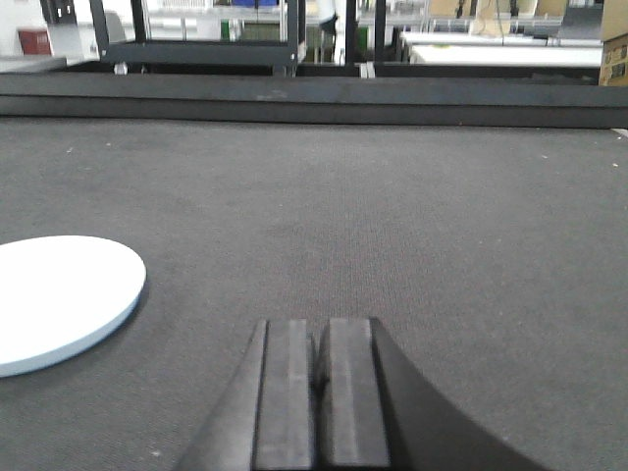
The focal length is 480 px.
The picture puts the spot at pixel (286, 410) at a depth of 83 mm.
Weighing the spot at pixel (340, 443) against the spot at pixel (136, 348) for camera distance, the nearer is the spot at pixel (340, 443).
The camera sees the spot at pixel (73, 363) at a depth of 361 mm.
